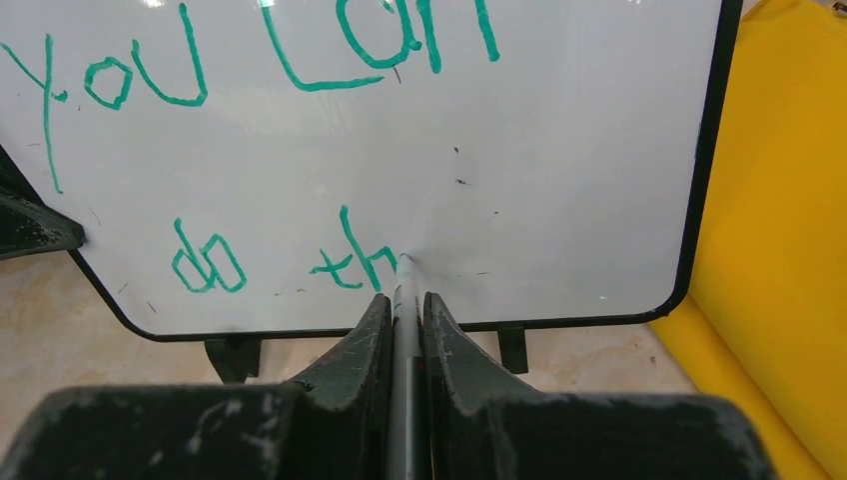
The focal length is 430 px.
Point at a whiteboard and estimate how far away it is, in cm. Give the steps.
Position in the image: (269, 142)
Opposite edges: (20, 169), (707, 169)
Apparent span = 707 - 20 = 687 px
Actual span ≈ 29.9 cm
Depth = focal length × actual span / apparent span = 430 × 29.9 / 687 = 18.7 cm
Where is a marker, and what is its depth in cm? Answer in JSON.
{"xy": [407, 459], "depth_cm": 8.0}
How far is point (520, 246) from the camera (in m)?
0.189
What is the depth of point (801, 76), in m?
0.210
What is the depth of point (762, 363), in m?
0.179
